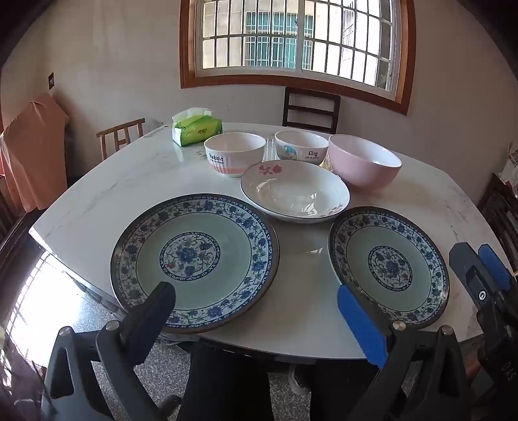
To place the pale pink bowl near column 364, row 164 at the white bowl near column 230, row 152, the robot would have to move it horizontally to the left in the image.
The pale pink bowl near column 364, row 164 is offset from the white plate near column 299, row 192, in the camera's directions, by 9.4 centimetres right, 3.8 centimetres up and 6.4 centimetres back.
